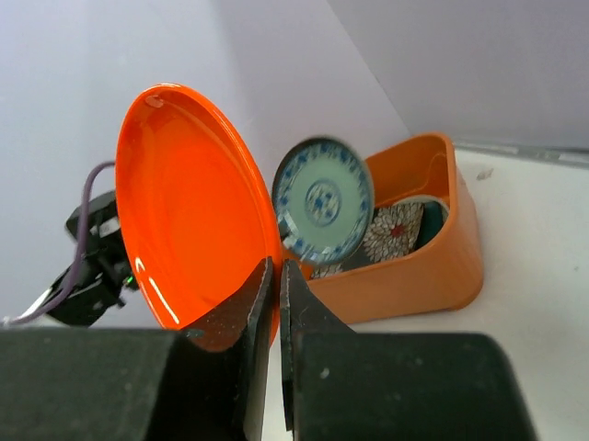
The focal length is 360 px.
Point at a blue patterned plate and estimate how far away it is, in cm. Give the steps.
Location: (322, 187)
Opposite edges: (309, 138), (339, 261)
Apparent span = sqrt((339 - 309)^2 + (261 - 138)^2) = 127 px
Real span ≈ 14.8 cm
Distance from the camera = focal length * real span / apparent span = 360 * 14.8 / 127 = 42.0 cm
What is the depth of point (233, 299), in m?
0.099
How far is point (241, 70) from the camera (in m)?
0.764
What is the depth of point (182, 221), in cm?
21.8
